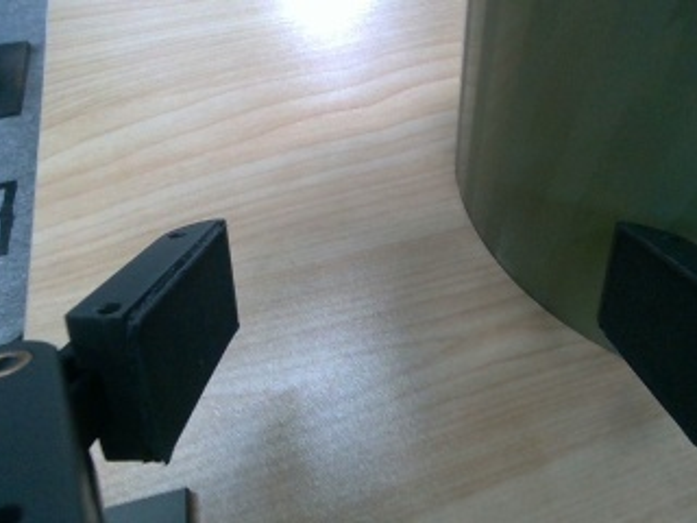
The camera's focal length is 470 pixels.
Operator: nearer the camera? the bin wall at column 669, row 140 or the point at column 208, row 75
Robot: The bin wall at column 669, row 140 and the point at column 208, row 75 differ in depth, and the closer of them is the bin wall at column 669, row 140.
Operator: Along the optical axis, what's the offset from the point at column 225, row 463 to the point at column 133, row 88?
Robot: Relative to the point at column 225, row 463, the point at column 133, row 88 is further back by 85mm.
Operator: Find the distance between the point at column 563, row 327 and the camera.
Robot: The point at column 563, row 327 sits 137mm from the camera.
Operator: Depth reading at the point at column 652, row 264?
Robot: Relative to the camera, the point at column 652, row 264 sits at a depth of 81mm.
